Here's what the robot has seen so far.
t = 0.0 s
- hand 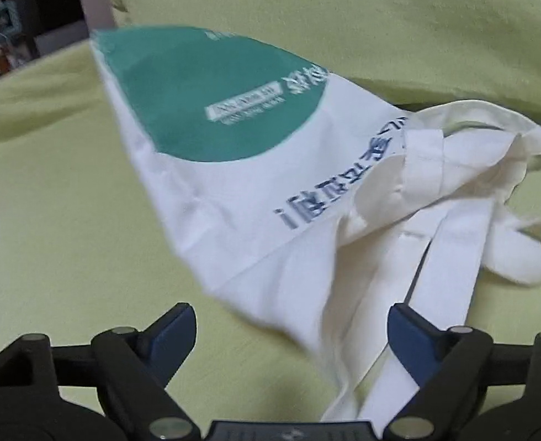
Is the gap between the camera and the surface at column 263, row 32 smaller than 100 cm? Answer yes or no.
Yes.
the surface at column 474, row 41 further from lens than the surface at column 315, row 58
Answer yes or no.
No.
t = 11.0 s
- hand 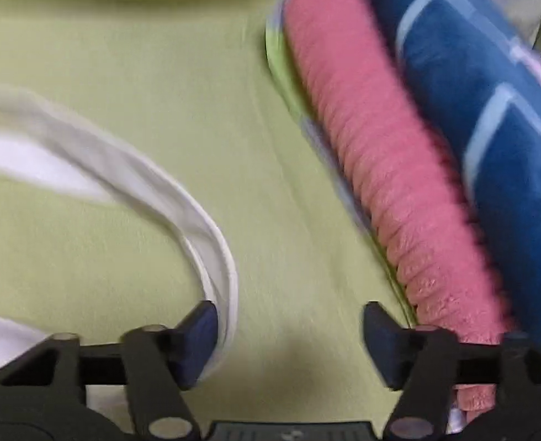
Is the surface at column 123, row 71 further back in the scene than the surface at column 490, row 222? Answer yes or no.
Yes.
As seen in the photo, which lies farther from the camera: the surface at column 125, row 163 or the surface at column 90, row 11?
The surface at column 90, row 11.
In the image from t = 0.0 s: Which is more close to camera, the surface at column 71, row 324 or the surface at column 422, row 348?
The surface at column 422, row 348.
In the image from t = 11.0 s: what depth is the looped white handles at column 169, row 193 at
About 25.6 cm.
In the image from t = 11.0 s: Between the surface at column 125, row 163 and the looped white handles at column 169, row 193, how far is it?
About 3.7 cm.
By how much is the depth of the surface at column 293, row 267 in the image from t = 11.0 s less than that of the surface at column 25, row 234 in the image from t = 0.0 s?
16.3 cm.
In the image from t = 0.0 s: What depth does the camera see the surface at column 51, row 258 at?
About 41.5 cm.
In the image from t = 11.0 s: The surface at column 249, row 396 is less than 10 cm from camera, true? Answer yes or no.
No.
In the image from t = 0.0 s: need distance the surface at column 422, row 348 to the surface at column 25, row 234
About 51.2 cm.
